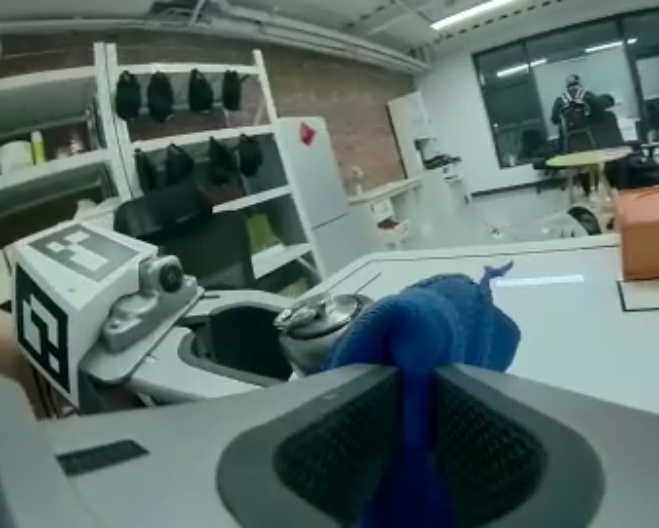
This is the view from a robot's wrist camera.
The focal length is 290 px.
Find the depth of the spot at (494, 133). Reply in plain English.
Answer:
It's about 4.09 m away.
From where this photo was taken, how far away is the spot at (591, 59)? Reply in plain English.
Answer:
The camera is 2.54 m from the spot at (591, 59).
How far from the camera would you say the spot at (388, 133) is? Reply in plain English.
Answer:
I'd say 4.05 m.
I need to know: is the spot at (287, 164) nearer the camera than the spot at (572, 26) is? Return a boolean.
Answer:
true
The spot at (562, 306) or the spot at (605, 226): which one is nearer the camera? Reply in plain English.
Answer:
I'd say the spot at (562, 306).
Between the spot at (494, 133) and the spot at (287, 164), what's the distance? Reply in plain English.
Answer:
Somewhere around 3.94 m.
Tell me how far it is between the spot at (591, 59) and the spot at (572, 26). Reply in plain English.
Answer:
roughly 0.62 m
